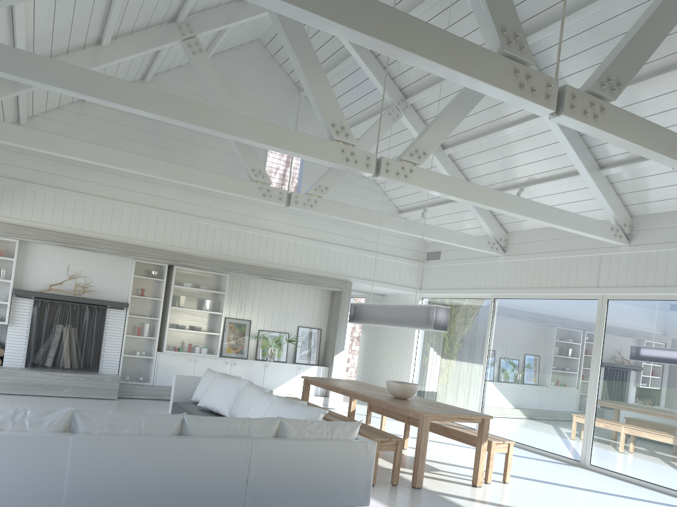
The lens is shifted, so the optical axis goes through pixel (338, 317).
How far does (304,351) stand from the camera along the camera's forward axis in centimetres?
1105

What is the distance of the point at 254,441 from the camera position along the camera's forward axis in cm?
430

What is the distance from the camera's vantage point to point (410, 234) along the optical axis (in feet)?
29.4

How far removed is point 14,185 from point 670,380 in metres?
9.24

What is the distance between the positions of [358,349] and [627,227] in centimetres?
841

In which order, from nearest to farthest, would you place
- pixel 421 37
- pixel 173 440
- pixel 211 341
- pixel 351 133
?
pixel 421 37 < pixel 173 440 < pixel 351 133 < pixel 211 341

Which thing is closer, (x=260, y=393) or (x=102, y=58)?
(x=260, y=393)

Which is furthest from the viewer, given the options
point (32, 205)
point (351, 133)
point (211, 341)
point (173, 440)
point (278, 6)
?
point (211, 341)

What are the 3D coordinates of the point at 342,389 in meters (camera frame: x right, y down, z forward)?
(0.05, 0.90, 7.25)

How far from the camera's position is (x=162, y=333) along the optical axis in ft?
32.2

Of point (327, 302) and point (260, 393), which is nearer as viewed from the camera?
point (260, 393)

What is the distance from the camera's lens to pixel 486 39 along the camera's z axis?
3706 mm

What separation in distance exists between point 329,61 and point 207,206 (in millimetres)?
3074

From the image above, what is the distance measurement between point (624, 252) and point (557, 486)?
3.34 m

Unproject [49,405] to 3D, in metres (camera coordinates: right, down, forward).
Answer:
(-3.89, 1.18, 7.84)

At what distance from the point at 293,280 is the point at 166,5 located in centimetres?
491

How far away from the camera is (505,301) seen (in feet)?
32.0

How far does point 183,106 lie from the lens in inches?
197

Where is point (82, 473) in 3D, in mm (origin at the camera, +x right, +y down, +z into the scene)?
(-1647, 1005, 3757)

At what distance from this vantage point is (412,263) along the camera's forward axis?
1175 cm

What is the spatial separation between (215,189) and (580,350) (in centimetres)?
554

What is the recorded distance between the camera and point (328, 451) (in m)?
4.59
